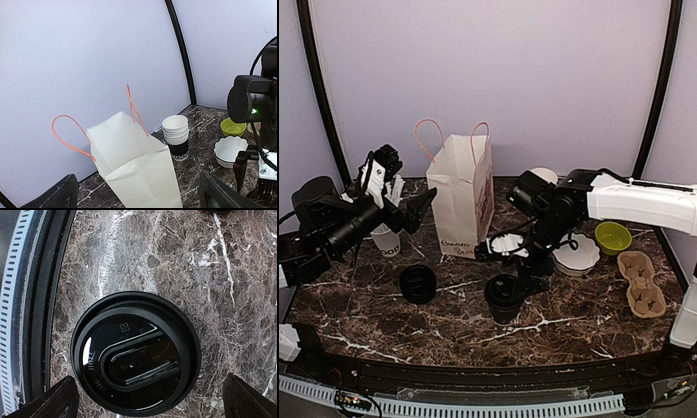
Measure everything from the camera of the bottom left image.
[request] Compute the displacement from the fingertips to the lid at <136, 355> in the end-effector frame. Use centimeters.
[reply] left by 0.8 centimetres, up by 1.5 centimetres, forward by 1.3 centimetres
